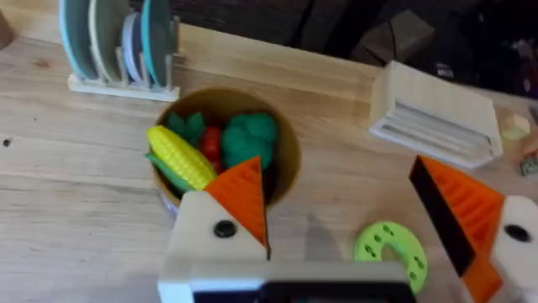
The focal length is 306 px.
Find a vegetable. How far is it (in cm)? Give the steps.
Pixel: (177, 157)
Endpoints: (163, 171), (189, 145)
Apparent size = sqrt((189 - 163)^2 + (171 - 145)^2) = 37 px
Real size ≈ 3.1 cm
Distance from the camera = focal length * real size / apparent size = 306 * 3.1 / 37 = 25.6 cm
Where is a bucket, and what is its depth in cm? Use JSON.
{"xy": [224, 144], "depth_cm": 29.8}
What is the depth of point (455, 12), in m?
2.497
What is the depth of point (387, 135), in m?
0.461
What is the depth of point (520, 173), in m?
0.506
